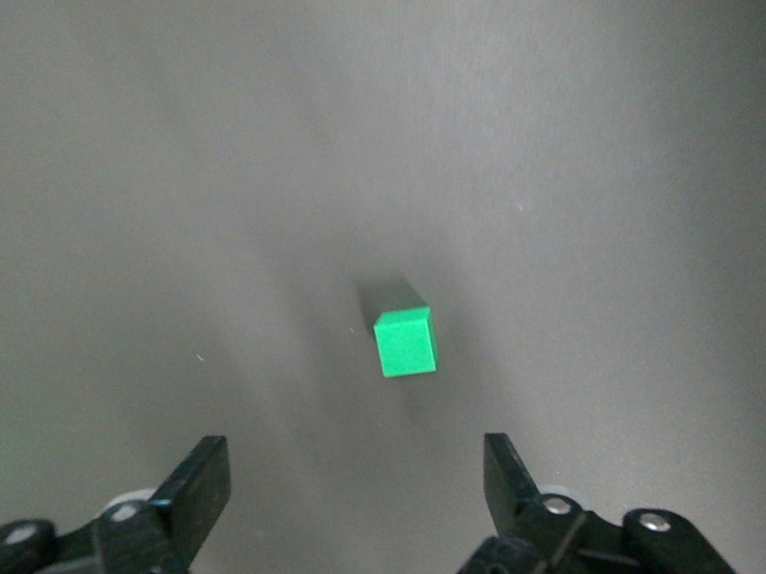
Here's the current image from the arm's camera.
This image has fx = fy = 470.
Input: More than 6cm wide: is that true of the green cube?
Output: No
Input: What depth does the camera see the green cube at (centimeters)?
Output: 30.0
